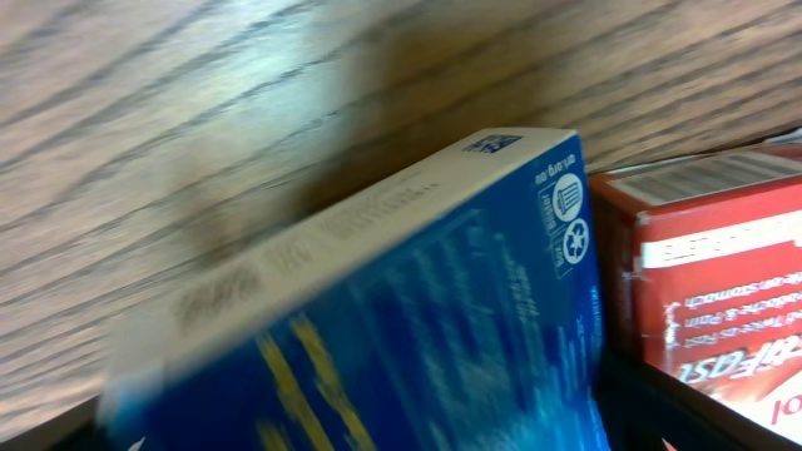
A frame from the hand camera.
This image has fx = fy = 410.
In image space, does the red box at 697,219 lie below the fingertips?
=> No.
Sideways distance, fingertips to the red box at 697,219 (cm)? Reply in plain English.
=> The TCP must translate sideways to align with the red box at 697,219, by 5.5 cm to the right.
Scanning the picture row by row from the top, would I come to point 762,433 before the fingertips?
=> No.
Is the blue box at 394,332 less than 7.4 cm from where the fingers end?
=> yes
